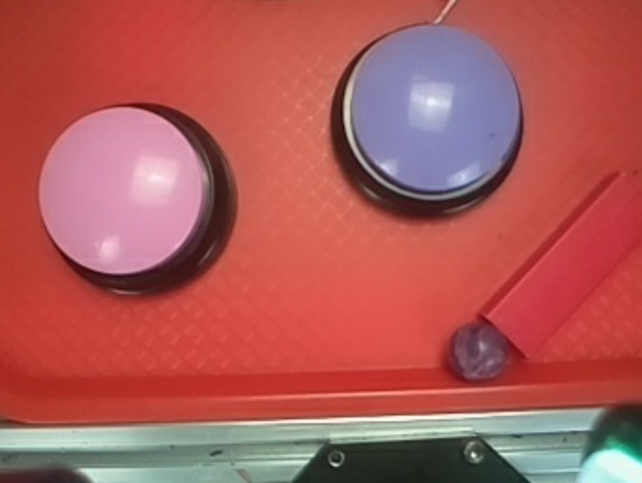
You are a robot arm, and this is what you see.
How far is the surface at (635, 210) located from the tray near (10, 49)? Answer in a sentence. My estimate is 30.7 centimetres.
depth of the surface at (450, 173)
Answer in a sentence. I'd say 25.8 centimetres.
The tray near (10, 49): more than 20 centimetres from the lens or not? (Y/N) Y.
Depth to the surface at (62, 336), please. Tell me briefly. Looks like 29.3 centimetres.
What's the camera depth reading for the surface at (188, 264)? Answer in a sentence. It's roughly 28.1 centimetres from the lens.
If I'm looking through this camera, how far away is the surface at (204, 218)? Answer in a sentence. Its depth is about 27.2 centimetres.
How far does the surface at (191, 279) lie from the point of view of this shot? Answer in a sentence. Its depth is about 29.4 centimetres.
